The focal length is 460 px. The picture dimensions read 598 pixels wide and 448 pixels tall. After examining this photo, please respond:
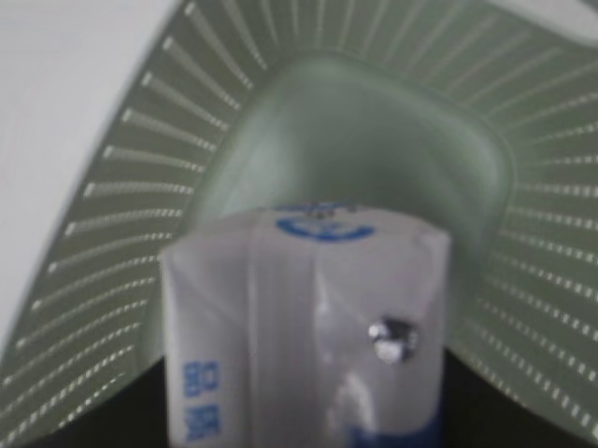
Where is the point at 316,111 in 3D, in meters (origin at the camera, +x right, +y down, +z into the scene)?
(0.009, -0.050, 0.234)

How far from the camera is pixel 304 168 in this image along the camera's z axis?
0.236 metres

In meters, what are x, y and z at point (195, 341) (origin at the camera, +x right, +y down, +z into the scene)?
(-0.015, 0.019, 0.068)

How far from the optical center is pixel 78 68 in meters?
0.231

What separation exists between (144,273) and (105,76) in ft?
0.332

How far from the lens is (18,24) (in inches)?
9.13

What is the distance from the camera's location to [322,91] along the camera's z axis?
9.19 inches

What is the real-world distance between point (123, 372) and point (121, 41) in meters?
0.168

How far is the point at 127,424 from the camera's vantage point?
0.067 m

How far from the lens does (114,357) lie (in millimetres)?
234

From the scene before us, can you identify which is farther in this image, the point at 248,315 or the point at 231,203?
the point at 231,203

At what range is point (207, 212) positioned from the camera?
23.7cm

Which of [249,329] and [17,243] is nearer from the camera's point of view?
[249,329]

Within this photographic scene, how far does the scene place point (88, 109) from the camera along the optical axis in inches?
9.12

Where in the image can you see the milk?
[299, 308]

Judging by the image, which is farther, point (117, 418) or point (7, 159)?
point (7, 159)
